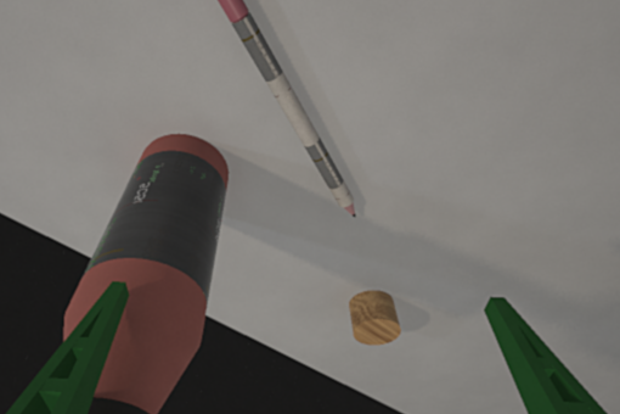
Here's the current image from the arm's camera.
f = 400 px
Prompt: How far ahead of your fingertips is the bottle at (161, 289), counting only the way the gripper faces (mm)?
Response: 6mm

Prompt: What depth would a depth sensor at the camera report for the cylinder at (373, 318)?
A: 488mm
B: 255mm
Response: B

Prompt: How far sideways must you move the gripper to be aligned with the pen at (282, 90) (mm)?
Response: left: 8mm

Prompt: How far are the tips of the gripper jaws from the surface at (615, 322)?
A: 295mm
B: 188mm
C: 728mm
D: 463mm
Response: A

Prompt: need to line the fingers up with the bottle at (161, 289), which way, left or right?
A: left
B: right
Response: A

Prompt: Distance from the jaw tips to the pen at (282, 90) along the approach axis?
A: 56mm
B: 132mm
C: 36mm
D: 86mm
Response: D

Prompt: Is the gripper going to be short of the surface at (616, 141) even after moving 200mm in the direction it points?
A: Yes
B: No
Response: B

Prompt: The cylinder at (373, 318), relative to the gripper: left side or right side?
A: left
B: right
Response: B

